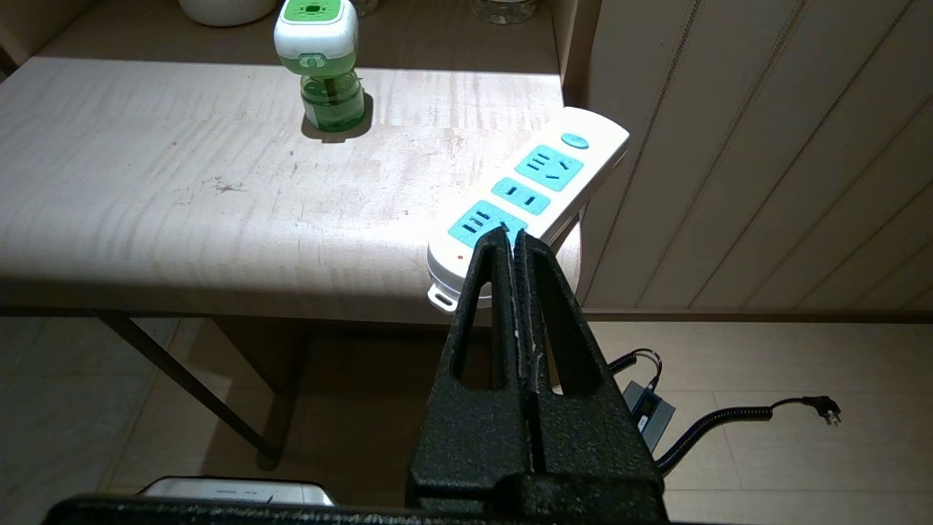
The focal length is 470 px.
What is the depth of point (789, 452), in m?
0.945
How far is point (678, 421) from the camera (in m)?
0.976
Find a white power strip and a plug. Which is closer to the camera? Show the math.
White power strip: pixel (532, 197), depth ≈ 27.1 cm
Plug: pixel (823, 411), depth ≈ 99.0 cm
Depths: 27.1 < 99.0
Closer to the camera: white power strip
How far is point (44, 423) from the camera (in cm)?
94.6
